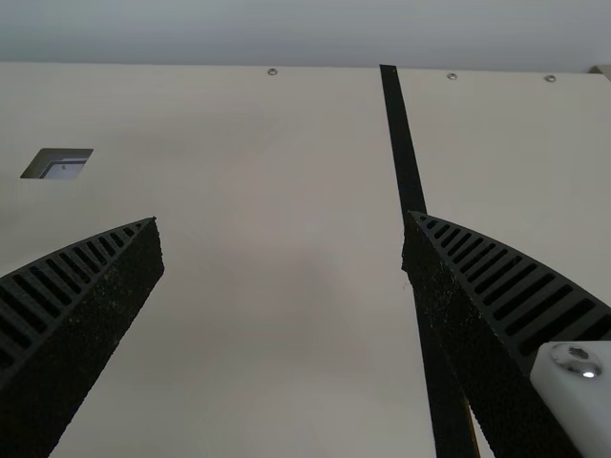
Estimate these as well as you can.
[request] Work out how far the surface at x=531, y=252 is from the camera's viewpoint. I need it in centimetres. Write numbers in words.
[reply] Thirty-four centimetres
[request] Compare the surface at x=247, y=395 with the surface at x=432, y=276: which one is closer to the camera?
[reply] The surface at x=432, y=276
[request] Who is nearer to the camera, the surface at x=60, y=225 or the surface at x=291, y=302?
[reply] The surface at x=291, y=302
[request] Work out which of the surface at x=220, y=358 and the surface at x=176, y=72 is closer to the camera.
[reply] The surface at x=220, y=358
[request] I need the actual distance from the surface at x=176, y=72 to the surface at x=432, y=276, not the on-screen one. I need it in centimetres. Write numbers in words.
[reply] Fifty-four centimetres
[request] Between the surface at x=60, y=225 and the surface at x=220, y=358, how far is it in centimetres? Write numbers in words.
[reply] Twenty-one centimetres
